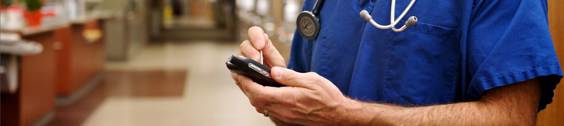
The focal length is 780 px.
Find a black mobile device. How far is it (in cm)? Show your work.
Position in the image: (251, 70)
Edge pixels: (227, 58), (285, 85)
Span in the image = √((285 − 227)² + (85 − 58)²) = 64 px
Actual span ≈ 9.5 cm
Depth = focal length × actual span ÷ span in the image = 780 × 9.5 ÷ 64 = 115.8 cm
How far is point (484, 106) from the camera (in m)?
1.145
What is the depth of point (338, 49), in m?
1.347
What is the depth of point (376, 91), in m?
1.283
